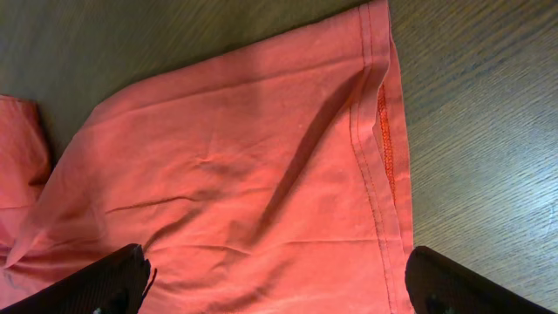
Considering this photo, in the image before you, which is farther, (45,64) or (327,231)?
(45,64)

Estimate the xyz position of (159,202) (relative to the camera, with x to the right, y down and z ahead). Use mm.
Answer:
(-124, 50, 301)

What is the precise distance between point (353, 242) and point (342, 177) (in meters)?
0.061

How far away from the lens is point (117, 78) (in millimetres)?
283

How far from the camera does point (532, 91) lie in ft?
0.605

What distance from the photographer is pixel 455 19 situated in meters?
0.187

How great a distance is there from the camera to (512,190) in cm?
20.3

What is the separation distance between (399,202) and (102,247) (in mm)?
339

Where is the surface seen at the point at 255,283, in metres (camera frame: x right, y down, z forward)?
(-0.022, 0.134, 0.295)

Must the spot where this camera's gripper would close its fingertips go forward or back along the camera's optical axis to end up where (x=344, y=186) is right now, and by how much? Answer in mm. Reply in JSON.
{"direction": "forward", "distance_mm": 143}

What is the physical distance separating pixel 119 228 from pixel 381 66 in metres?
0.322

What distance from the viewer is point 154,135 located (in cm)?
28.5

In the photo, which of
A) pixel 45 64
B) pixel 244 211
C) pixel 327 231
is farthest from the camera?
pixel 45 64

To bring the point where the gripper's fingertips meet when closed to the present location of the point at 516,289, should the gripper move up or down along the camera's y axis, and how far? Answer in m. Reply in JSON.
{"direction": "down", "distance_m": 0.069}

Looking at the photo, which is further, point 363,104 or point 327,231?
point 327,231

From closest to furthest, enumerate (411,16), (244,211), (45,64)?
(411,16)
(244,211)
(45,64)

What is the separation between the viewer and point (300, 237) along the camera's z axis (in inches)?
10.39

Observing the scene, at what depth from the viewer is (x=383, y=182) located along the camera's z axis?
0.228m

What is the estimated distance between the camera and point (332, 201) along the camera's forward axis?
245 mm

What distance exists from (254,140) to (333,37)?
0.107 meters

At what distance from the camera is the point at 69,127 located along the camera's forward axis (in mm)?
321

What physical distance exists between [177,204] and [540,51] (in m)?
0.318

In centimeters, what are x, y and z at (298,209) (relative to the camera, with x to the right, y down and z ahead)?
(2.0, 4.9, 25.7)

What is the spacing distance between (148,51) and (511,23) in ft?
0.929

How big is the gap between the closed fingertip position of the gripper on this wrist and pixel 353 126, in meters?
0.153

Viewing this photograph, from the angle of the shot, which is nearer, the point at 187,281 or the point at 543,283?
the point at 543,283

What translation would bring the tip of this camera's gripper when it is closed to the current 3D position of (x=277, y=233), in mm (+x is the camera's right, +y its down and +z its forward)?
(1, 39, 175)
